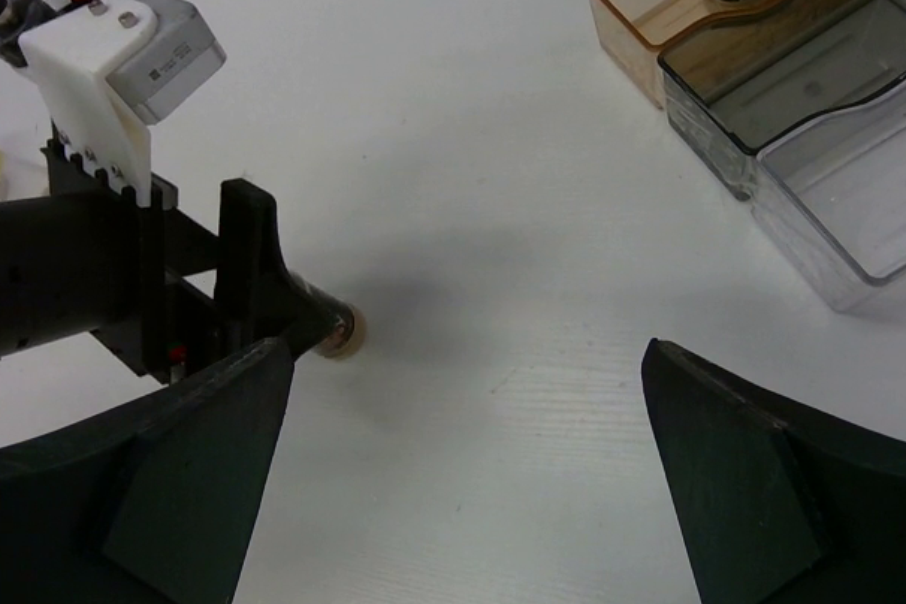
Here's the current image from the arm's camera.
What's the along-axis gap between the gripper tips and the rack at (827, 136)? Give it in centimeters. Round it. ~17 centimeters
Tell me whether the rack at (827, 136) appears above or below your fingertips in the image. Above
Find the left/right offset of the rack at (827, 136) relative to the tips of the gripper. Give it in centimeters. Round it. Right: 19 centimeters
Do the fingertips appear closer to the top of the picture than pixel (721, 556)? Yes
